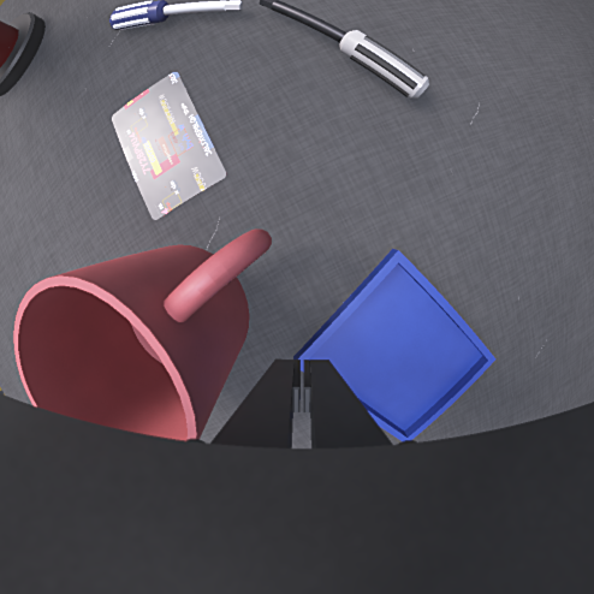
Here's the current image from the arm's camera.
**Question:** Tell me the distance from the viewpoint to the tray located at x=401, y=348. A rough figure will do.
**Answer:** 18 centimeters

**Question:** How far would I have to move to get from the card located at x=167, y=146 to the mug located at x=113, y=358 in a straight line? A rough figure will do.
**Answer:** 13 centimeters

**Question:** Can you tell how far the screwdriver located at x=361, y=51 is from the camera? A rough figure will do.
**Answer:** 12 centimeters

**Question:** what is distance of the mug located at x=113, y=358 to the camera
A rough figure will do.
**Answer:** 15 centimeters

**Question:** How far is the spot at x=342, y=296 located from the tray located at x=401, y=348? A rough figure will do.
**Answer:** 5 centimeters

